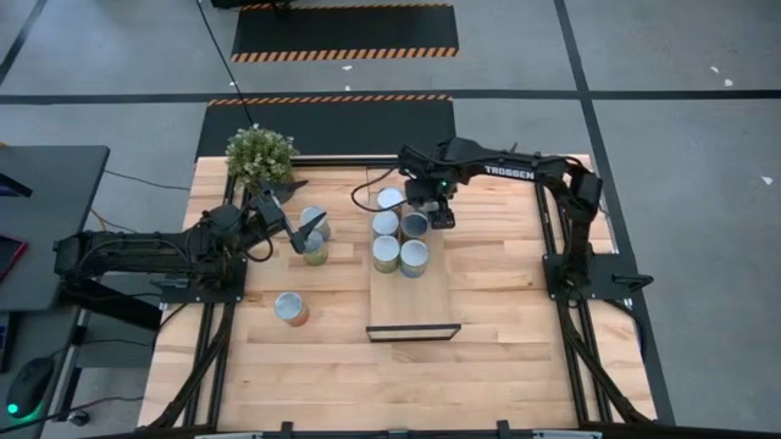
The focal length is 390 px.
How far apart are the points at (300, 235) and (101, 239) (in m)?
0.367
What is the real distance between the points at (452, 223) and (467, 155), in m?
0.203
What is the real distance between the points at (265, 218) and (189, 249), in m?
0.172
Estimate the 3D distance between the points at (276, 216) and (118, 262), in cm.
35.2
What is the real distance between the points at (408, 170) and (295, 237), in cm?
27.7
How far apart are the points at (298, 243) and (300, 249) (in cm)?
1.4
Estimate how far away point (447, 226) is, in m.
0.904
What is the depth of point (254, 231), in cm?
80.5
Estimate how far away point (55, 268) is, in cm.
73.5
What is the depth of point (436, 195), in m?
0.899
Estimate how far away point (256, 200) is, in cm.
76.9
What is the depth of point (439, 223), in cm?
90.1
